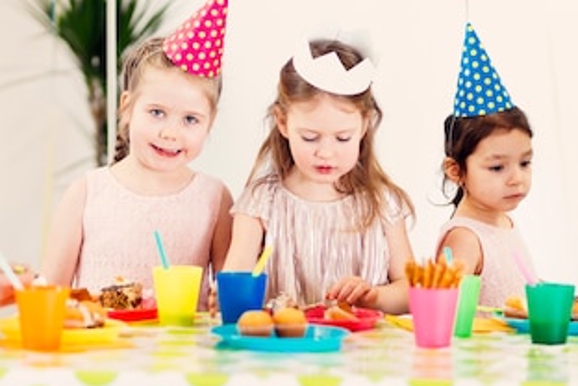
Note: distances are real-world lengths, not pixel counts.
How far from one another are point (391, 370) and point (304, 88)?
0.99 metres

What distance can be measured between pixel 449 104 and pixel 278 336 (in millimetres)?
3391

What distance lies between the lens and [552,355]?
6.55 ft

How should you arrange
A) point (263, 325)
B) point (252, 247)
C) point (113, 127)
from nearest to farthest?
point (263, 325) < point (252, 247) < point (113, 127)

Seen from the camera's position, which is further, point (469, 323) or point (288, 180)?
point (288, 180)

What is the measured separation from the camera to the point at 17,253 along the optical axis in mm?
5269

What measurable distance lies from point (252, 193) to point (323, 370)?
982 millimetres

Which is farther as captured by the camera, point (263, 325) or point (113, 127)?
point (113, 127)

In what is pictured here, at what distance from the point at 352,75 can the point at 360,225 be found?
266mm

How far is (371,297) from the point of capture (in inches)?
101

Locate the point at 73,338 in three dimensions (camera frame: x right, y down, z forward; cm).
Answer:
(-28, 19, 201)

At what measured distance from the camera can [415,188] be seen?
211 inches

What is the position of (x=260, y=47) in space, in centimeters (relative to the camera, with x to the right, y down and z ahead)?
(-10, -48, 524)

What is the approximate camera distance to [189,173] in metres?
2.92

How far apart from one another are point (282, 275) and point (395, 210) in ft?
0.78

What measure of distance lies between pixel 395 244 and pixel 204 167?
2560 mm

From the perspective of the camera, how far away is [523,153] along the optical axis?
9.76 feet

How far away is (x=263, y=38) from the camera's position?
525 centimetres

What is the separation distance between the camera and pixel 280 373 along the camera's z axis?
1.77 metres

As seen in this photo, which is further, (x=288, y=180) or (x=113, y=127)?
(x=113, y=127)

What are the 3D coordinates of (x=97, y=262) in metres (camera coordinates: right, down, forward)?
(-0.35, 0.13, 2.84)

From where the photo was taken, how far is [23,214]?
207 inches

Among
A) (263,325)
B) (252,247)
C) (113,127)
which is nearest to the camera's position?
(263,325)
